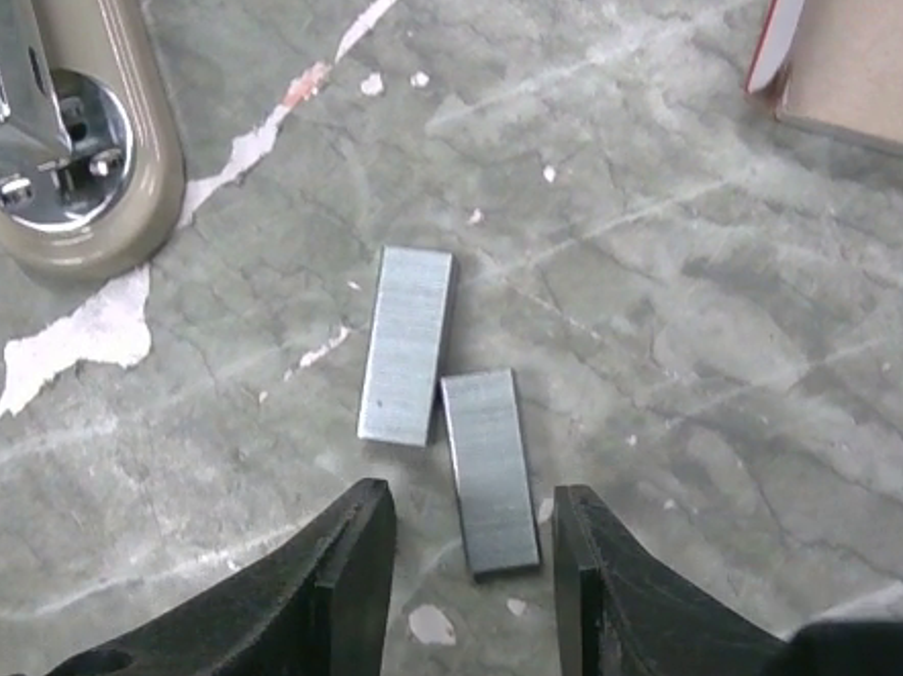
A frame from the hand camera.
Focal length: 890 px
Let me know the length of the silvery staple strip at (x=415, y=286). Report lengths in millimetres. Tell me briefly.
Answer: The longest side of the silvery staple strip at (x=415, y=286) is approximately 33 mm.
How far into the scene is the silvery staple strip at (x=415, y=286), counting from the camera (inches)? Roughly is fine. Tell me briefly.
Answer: Along the camera's viewing axis, the silvery staple strip at (x=415, y=286) is 6 in out.
